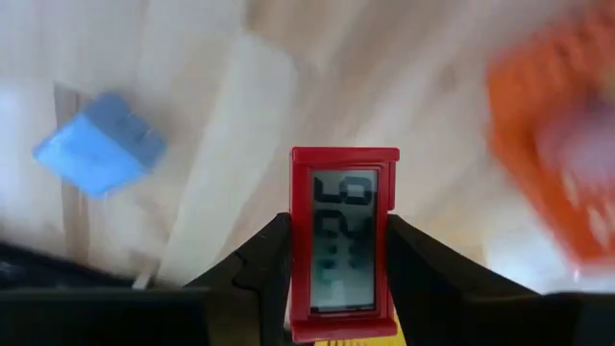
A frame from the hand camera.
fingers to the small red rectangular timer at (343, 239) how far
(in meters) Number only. 0.010
